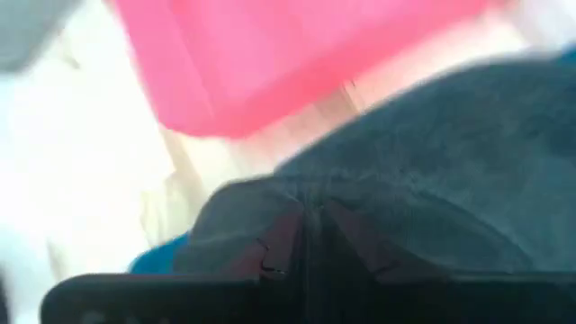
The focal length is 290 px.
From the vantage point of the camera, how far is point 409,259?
0.065 m

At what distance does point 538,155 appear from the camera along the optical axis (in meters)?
0.156

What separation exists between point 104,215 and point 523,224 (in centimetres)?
29.1

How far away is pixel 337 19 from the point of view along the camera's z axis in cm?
21.5

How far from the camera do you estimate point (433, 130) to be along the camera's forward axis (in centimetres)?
16.8

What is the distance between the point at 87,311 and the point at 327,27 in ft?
0.732

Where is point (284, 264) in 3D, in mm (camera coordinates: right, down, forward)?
(0, 21, 61)

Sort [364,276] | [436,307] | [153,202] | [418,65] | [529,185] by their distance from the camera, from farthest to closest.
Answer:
[153,202]
[418,65]
[529,185]
[364,276]
[436,307]

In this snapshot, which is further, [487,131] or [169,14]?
[169,14]

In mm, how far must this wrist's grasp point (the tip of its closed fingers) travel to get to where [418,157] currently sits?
86

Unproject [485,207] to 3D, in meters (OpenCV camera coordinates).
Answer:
(0.106, 0.024, 0.154)

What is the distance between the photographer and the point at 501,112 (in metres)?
0.163

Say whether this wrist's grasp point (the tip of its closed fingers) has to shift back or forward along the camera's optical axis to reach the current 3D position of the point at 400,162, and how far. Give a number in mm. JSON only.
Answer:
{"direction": "forward", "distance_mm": 54}

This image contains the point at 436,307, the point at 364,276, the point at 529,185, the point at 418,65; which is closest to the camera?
the point at 436,307

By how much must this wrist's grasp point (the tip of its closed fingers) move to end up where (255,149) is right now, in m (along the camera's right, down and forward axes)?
(-0.034, -0.029, 0.109)

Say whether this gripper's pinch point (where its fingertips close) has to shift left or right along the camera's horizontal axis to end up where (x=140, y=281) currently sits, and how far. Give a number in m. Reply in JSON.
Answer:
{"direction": "left", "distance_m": 0.028}

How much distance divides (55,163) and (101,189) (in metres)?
0.059

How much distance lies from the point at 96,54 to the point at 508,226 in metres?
0.341

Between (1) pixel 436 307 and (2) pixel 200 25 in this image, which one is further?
(2) pixel 200 25

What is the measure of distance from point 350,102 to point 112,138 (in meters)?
0.202

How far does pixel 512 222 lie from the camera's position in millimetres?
152

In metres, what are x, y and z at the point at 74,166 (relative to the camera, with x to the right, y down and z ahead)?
(-0.189, 0.002, 0.257)

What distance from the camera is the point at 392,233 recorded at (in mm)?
146

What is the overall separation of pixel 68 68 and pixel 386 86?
286 millimetres

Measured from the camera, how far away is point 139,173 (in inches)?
9.44

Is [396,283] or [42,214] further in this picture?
[42,214]

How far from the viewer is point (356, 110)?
204 millimetres
